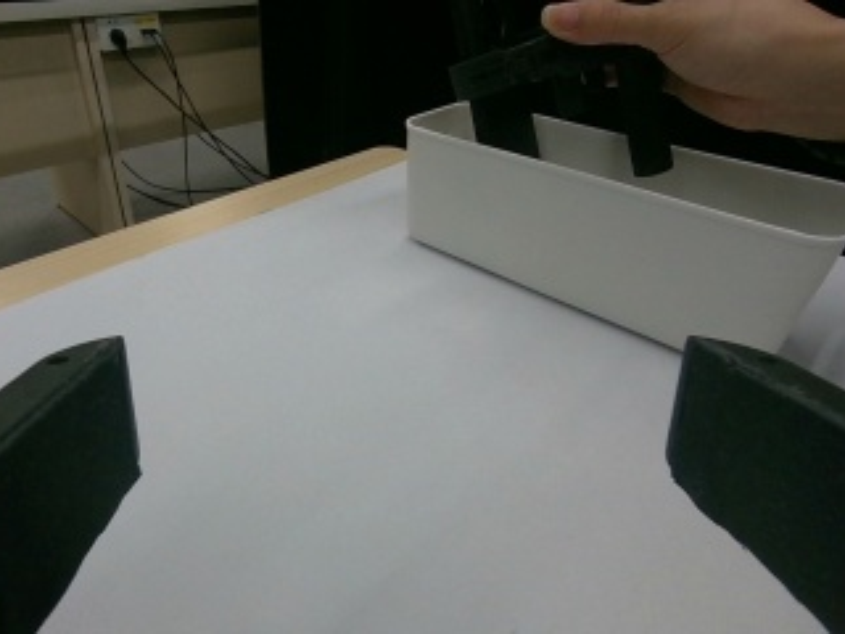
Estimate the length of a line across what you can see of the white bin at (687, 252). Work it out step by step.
Physical size ~ 25.7 cm
Edges: (409, 187), (822, 279)
Size in the image = sqrt((822 - 409)**2 + (279 - 187)**2) = 423 px
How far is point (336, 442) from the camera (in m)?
0.288
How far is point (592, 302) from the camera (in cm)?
37.5
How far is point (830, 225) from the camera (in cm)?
33.7
